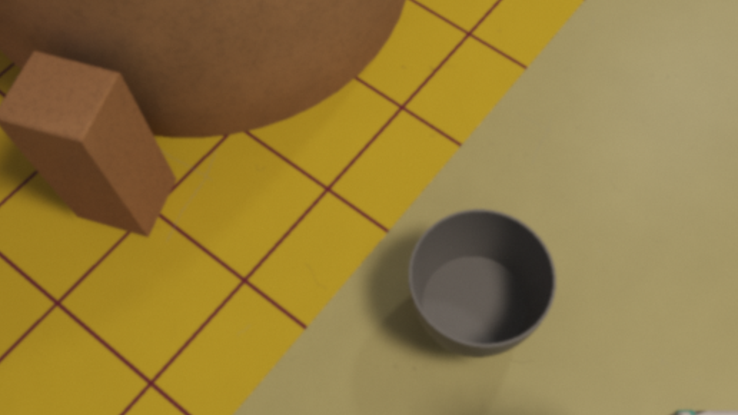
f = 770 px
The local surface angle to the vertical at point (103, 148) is 0°.
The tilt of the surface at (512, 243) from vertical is 9°.
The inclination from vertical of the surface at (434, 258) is 13°.
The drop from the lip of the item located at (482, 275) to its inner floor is 33mm.
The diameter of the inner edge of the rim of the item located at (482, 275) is 53mm.
